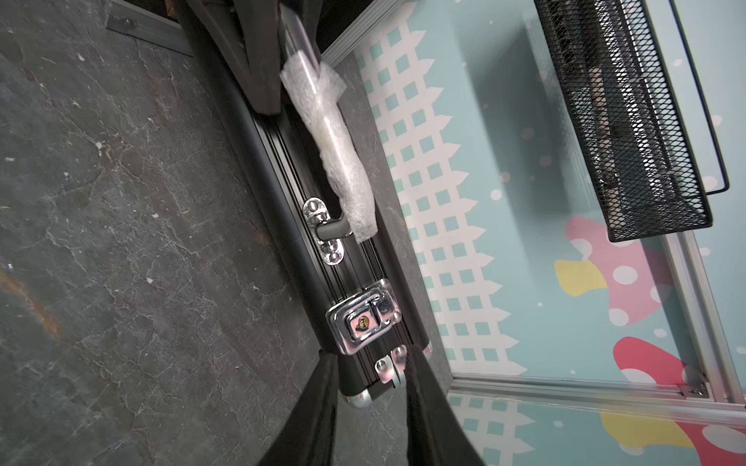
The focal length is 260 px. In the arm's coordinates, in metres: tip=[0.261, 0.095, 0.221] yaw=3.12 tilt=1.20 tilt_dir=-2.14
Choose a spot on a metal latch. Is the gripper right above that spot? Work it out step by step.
Metal latch: at (366, 314)
Going straight down, the gripper lands at: (156, 367)
Offset right in the image ~ 0.032 m
Offset up in the image ~ 0.027 m
Image right, in the arm's axes = (cos(yaw), sin(yaw)) = (cos(3.12), sin(3.12)) = (-1.000, 0.022)
Image up, in the arm's axes = (-sin(yaw), cos(yaw)) = (-0.022, -1.000)
Move = offset right * image right + offset up * image up = 0.032 * (-1.000, 0.022) + 0.027 * (-0.022, -1.000) = (-0.033, -0.026) m
New position = tip + move = (0.261, 0.095) + (-0.033, -0.026) = (0.228, 0.069) m
Distance to move = sqrt((-0.033)**2 + (-0.026)**2) = 0.042 m
Lined up (within 0.02 m)? 0.042 >= 0.02, so no
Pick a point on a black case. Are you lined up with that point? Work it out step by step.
Black case: at (276, 149)
Going straight down, the gripper lands at: (156, 367)
Offset right in the image ~ -0.029 m, ignoring height (the point only appears right of the landing spot because of the viewpoint)
Offset up in the image ~ 0.101 m
Image right, in the arm's axes = (cos(yaw), sin(yaw)) = (cos(3.12), sin(3.12)) = (-1.000, 0.022)
Image up, in the arm's axes = (-sin(yaw), cos(yaw)) = (-0.022, -1.000)
Move = offset right * image right + offset up * image up = -0.029 * (-1.000, 0.022) + 0.101 * (-0.022, -1.000) = (0.027, -0.102) m
New position = tip + move = (0.261, 0.095) + (0.027, -0.102) = (0.288, -0.007) m
Distance to move = sqrt(0.027**2 + (-0.102)**2) = 0.106 m
Lined up (within 0.02 m)? 0.106 >= 0.02, so no
